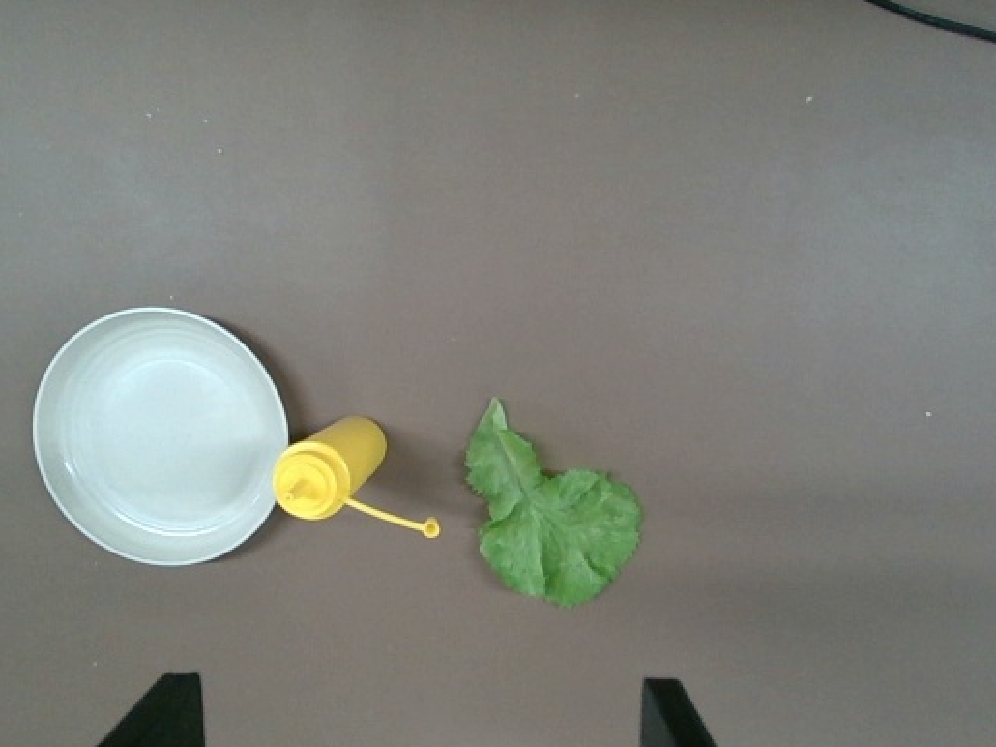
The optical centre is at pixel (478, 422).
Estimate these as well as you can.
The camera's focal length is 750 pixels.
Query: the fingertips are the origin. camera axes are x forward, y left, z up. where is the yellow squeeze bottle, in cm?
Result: [27.3, 8.1, 3.3]
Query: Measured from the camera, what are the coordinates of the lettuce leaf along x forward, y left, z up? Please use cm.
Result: [57.5, -6.4, -8.6]
